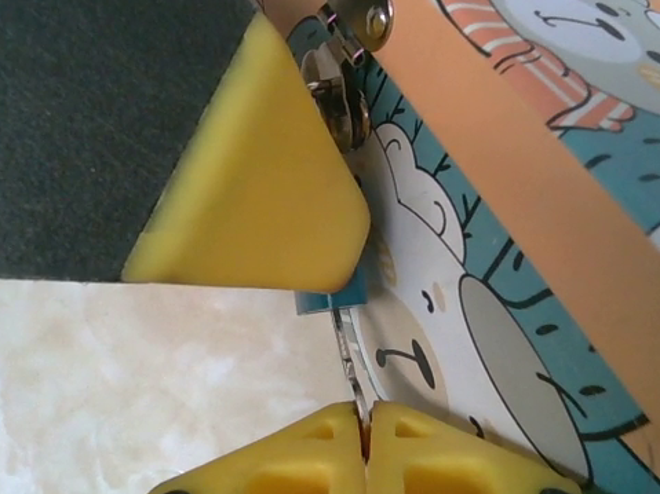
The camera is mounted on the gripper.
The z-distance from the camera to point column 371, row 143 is 10 centimeters.
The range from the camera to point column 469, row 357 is 8 centimeters.
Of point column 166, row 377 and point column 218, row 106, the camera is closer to point column 218, row 106.
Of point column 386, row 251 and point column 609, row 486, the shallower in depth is point column 609, row 486.
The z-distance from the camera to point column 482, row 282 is 8 centimeters.
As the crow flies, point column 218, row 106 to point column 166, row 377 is 15 centimeters.
